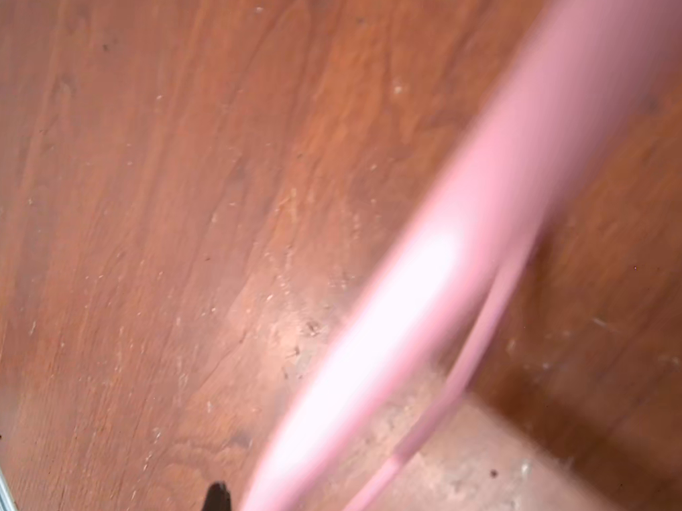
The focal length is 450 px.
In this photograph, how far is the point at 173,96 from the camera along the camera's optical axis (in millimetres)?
177

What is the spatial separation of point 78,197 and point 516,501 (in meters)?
0.221

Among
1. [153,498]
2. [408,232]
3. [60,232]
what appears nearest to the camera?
[408,232]

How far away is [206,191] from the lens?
0.170 meters

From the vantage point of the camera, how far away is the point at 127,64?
19.1cm

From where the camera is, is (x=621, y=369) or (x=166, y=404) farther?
(x=166, y=404)

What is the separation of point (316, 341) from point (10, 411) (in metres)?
0.268

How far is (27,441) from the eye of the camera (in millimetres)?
264

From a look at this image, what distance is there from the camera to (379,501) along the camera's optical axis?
0.463ft

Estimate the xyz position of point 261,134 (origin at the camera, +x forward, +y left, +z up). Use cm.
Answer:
(15.6, 2.9, 4.0)

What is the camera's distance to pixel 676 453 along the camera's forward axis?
0.109m

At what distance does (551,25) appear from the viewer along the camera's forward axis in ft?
0.375

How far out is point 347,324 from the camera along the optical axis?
14.3 cm

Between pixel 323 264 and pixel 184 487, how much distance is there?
4.59 inches

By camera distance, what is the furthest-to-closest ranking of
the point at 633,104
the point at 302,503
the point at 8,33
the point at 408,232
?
1. the point at 8,33
2. the point at 302,503
3. the point at 408,232
4. the point at 633,104

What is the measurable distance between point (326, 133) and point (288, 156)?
0.61 inches

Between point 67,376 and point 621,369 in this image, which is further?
point 67,376

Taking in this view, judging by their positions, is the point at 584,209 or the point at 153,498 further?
the point at 153,498

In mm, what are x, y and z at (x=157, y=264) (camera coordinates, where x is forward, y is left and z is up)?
(188, 82, -4)

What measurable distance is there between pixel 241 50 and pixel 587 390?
138 mm

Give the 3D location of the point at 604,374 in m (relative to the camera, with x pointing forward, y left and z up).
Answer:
(0.114, -0.054, -0.024)

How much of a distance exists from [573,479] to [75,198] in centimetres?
23.3

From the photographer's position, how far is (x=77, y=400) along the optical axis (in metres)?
0.229
